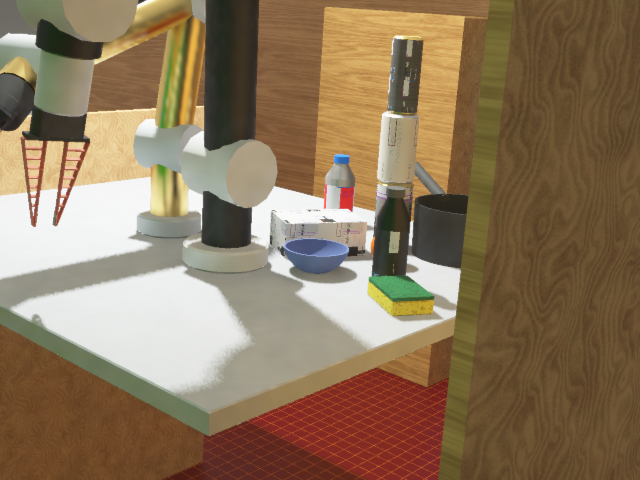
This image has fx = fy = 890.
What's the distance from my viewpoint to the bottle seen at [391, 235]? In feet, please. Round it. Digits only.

4

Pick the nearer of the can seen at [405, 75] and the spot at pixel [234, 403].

spot at pixel [234, 403]

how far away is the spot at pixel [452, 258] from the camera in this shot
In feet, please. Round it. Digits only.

5

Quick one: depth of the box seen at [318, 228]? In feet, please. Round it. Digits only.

5

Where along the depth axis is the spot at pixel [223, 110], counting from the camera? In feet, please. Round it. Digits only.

5

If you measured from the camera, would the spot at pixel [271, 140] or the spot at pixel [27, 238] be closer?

spot at pixel [27, 238]

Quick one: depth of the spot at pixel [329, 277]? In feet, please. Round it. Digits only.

5

